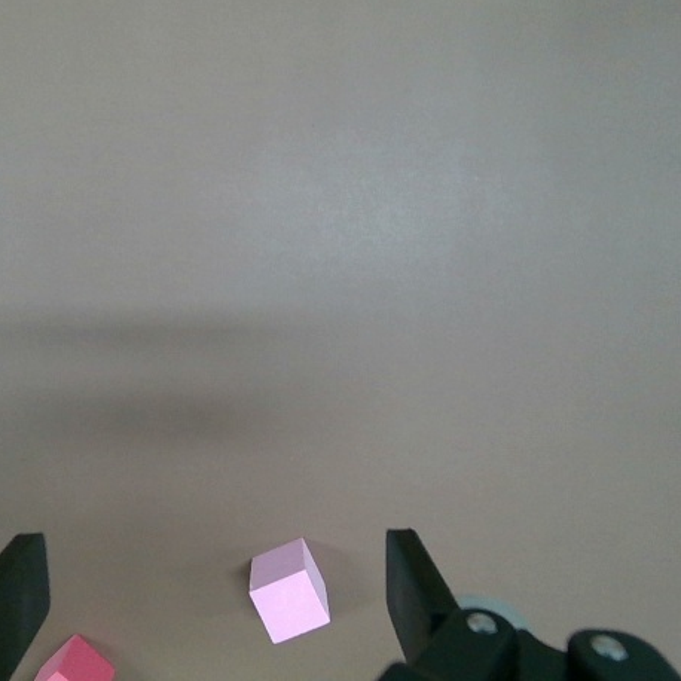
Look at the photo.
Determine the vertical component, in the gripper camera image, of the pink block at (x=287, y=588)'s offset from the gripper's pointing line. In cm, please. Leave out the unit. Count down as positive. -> 23.1
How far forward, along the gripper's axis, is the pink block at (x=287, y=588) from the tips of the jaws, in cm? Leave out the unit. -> 35.6
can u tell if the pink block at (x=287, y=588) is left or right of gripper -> right
